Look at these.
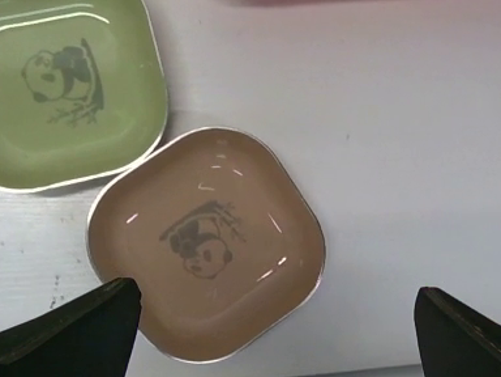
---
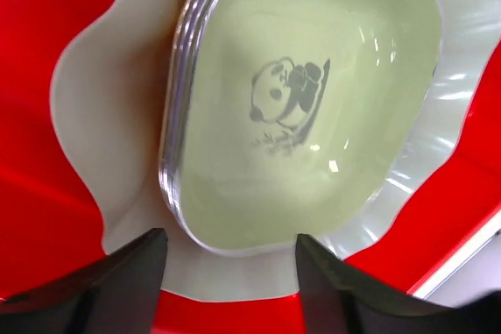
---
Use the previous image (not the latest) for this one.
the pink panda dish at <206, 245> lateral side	left
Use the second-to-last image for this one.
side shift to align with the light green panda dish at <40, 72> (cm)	left 17.2
